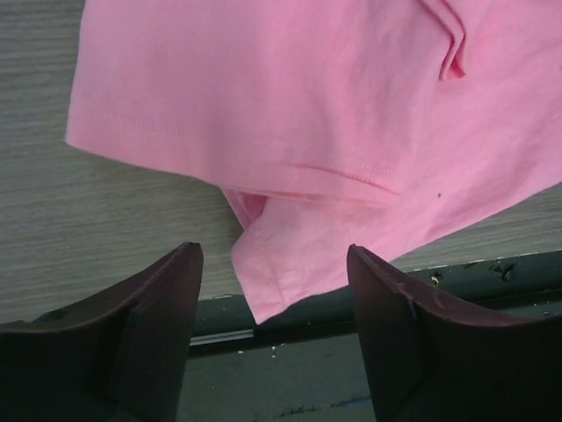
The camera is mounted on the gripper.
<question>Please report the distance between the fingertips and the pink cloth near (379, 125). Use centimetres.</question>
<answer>8.4cm</answer>
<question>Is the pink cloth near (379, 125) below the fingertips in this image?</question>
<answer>no</answer>
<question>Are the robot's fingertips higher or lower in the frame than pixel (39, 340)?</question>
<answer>higher</answer>
